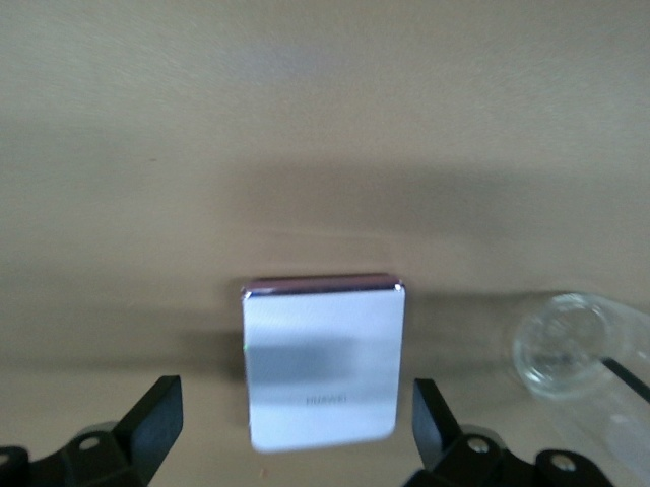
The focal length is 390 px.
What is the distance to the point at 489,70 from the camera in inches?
6.82

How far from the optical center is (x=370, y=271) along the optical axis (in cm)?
19.6

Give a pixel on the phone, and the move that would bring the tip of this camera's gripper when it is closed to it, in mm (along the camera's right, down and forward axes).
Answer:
(324, 360), offset (9, -3, 28)

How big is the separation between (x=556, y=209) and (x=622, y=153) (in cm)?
4.0

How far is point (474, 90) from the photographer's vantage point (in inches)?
6.90

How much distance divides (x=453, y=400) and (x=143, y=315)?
0.568 feet

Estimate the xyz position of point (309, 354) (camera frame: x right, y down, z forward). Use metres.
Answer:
(-0.009, 0.053, 0.190)

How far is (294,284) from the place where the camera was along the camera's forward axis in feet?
0.619

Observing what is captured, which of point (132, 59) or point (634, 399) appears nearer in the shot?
point (132, 59)

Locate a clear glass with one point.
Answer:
(562, 352)

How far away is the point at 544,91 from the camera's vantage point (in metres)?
0.178

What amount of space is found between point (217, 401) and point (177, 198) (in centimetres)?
11.0

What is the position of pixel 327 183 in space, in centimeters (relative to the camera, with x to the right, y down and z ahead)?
(0.0, -2.9, 18.1)

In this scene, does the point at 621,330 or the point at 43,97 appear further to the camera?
the point at 621,330

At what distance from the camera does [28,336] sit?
189 mm

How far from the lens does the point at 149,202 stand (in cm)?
17.7

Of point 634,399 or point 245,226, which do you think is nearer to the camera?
point 245,226

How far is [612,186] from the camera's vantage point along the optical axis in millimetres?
193

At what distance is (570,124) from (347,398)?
0.171 metres
